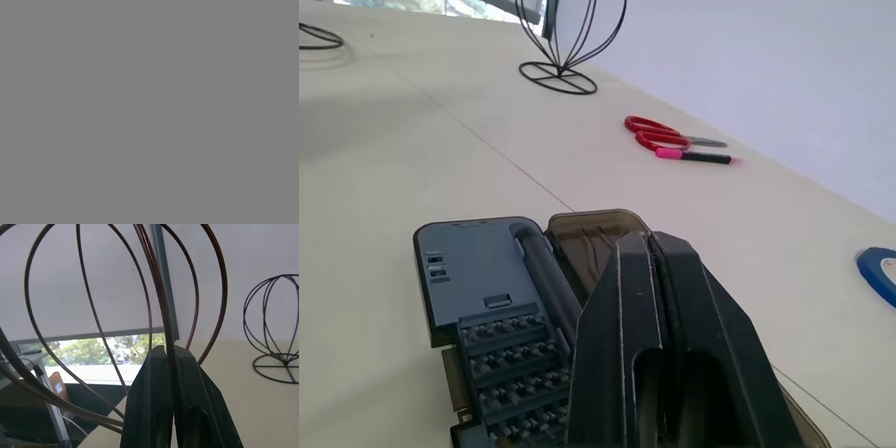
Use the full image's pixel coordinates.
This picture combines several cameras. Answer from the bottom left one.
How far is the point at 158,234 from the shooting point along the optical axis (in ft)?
2.116

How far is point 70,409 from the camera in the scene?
10.3cm

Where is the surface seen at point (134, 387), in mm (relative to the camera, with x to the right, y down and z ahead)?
(-5, 19, 68)

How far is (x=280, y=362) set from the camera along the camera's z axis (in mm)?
419

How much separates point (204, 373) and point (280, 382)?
1.240ft

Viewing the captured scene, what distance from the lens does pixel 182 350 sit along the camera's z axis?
83 mm

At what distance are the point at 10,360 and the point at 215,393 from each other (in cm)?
9.8

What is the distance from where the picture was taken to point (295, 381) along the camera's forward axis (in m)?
0.351

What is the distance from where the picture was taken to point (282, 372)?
15.24 inches

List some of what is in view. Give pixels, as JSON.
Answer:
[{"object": "window", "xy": [93, 350]}]

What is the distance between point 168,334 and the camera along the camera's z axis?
0.268 feet

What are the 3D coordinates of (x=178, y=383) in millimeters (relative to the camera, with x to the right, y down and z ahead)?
(11, 17, 68)

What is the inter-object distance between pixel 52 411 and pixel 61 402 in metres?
1.119

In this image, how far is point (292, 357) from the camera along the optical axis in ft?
1.399
